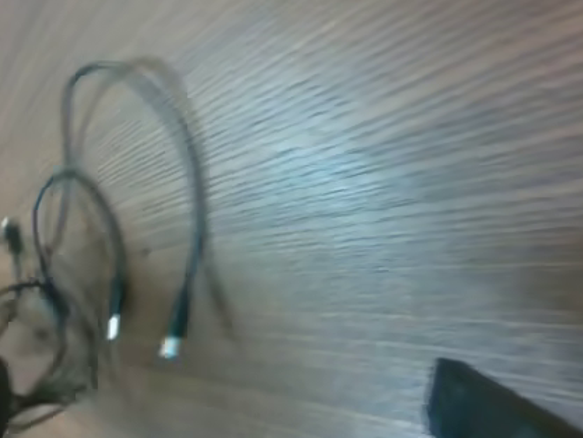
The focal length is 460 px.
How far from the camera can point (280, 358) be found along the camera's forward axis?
0.175 metres

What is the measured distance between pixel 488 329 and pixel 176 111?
0.145 metres

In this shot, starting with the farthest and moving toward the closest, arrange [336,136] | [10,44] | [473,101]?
1. [10,44]
2. [336,136]
3. [473,101]

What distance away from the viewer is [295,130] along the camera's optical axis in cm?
15.4

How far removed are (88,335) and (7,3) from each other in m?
0.258

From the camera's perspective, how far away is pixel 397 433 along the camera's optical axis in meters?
0.146

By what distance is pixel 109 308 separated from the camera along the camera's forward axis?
269 millimetres

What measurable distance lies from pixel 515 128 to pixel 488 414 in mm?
65

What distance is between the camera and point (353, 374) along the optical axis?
0.154m

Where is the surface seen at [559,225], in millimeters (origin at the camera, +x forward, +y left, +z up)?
(110, -59, -1)

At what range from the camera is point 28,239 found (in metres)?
0.356

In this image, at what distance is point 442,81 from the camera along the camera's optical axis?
12.1cm

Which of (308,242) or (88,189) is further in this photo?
(88,189)

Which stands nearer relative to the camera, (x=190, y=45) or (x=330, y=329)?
(x=330, y=329)

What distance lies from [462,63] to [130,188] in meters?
0.172

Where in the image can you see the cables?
(113, 244)

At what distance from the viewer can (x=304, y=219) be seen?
15.7cm

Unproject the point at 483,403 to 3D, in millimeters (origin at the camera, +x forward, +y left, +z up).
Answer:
(84, -33, -32)
